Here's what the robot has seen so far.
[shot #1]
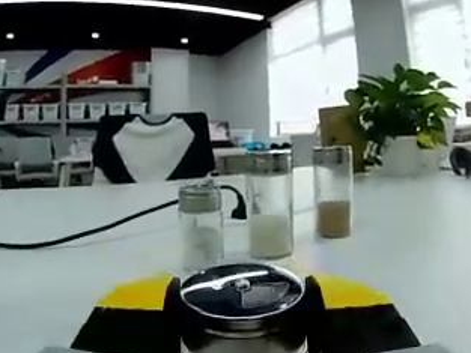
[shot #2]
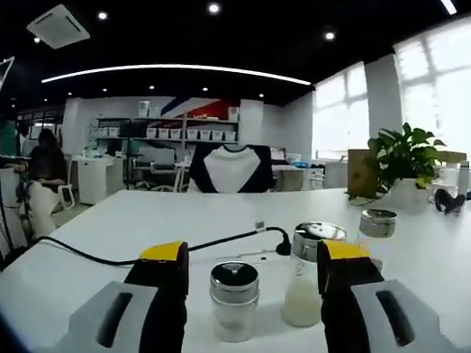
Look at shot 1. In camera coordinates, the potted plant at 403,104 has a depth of 3 feet.
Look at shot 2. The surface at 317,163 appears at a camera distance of 12 feet.
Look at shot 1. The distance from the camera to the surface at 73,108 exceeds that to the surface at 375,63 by 6 feet.
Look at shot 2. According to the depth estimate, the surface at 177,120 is 15 feet from the camera.
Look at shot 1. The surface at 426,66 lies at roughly 7 feet from the camera.
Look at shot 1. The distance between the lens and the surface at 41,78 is 14 feet.
